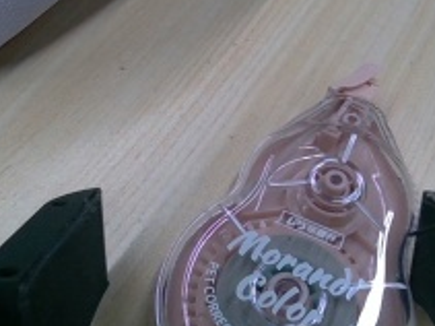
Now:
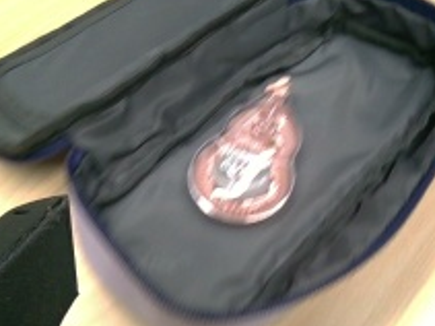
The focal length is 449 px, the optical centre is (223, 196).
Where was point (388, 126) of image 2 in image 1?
out of view
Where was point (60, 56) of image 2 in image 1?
out of view
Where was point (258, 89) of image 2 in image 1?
out of view
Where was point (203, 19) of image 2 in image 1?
out of view
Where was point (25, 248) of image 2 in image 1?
on the gripper
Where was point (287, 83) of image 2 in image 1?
out of view
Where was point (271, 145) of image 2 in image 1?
out of view
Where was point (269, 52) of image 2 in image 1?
out of view
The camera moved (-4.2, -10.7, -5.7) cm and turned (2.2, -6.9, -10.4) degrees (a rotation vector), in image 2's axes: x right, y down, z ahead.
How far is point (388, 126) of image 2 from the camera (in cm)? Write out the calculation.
In image 1: out of view, so can't triangulate
Estimated depth ≈ 24.7 cm
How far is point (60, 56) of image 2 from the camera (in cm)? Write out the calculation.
In image 1: out of view, so can't triangulate
Estimated depth ≈ 25.7 cm
